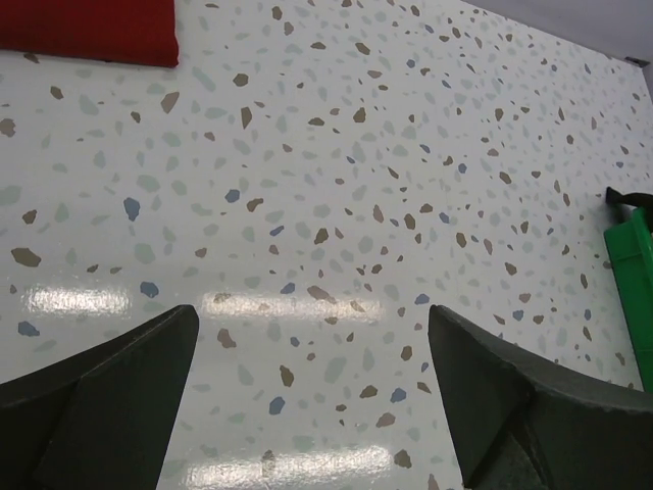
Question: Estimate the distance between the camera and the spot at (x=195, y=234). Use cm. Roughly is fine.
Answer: 36 cm.

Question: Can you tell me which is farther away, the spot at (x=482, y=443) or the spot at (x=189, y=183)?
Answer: The spot at (x=189, y=183).

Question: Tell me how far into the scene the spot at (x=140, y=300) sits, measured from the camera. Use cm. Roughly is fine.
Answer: 33 cm.

